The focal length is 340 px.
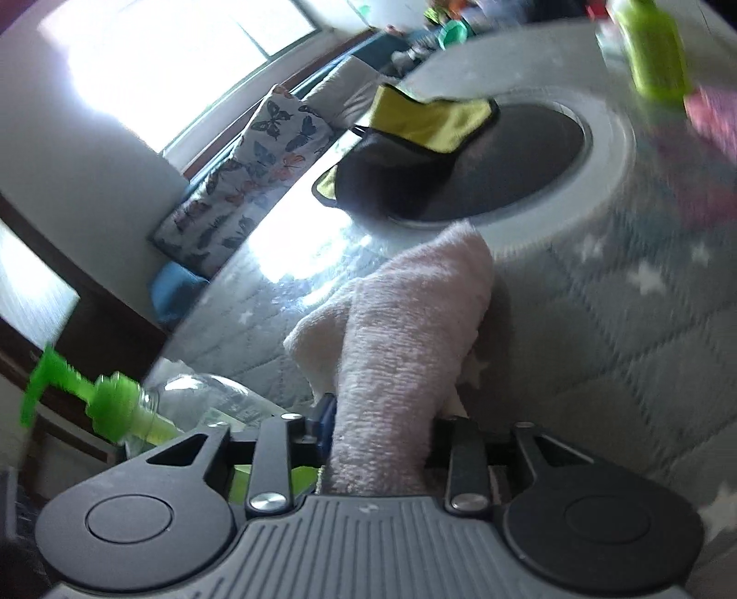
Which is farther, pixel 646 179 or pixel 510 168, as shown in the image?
pixel 510 168

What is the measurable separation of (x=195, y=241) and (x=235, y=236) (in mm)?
220

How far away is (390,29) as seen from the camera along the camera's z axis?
6.436ft

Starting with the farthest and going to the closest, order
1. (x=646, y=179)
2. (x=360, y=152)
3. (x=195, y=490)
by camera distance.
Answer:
(x=360, y=152) → (x=646, y=179) → (x=195, y=490)

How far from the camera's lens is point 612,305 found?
145 millimetres

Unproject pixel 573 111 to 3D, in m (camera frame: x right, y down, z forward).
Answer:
(0.205, -0.210, 0.252)

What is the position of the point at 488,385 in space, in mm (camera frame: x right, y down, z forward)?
(60, 32, 164)

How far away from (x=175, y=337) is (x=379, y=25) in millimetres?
2875

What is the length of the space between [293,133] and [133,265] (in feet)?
3.647

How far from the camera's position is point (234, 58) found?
2001mm

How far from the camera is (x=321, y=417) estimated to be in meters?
0.105

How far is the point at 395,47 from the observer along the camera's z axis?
1934mm

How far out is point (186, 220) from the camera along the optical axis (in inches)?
56.88

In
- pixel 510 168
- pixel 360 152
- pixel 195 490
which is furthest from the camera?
pixel 360 152

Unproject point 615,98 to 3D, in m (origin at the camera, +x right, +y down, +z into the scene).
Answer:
(0.250, -0.226, 0.224)

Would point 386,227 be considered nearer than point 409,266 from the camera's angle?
No

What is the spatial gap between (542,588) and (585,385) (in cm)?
12.5

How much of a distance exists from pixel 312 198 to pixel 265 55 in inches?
109.40

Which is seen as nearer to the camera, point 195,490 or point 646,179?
point 195,490

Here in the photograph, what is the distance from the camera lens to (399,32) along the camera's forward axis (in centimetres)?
196.2

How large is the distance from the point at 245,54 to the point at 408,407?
10.237 ft

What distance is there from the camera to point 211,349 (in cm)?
35.7

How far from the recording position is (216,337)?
368mm
